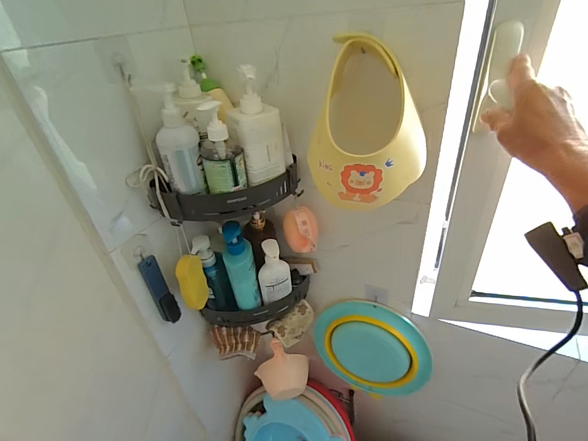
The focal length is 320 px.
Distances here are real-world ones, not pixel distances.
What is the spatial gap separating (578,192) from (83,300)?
0.684m

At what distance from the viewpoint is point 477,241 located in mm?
558

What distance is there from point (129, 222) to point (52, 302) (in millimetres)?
164

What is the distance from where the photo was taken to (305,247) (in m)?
0.693

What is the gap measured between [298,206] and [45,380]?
20.46 inches

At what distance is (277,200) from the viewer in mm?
641

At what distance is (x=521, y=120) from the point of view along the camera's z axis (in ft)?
1.124

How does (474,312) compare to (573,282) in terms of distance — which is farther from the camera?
(474,312)

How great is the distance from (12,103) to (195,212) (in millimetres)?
281

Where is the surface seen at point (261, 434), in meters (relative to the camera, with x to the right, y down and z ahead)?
(-0.102, 0.672, 0.990)

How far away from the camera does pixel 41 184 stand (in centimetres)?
47.3

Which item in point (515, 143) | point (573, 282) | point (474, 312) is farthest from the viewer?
point (474, 312)

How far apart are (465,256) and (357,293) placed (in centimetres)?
29.4

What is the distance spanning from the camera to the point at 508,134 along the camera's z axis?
1.174 ft

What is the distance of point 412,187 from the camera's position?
0.585 m

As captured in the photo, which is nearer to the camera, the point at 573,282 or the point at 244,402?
the point at 573,282

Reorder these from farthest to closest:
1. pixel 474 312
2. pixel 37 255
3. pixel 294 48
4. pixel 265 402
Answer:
pixel 265 402, pixel 474 312, pixel 294 48, pixel 37 255

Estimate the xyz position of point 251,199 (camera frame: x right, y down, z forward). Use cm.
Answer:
(-7.8, -3.9, 59.9)

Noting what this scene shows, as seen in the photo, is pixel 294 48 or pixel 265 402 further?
pixel 265 402

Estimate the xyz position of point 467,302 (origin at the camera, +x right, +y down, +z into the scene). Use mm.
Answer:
(359, 169, 649)

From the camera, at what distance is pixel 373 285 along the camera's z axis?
0.767 meters

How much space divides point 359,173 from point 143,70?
384mm

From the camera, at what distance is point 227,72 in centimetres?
65.4
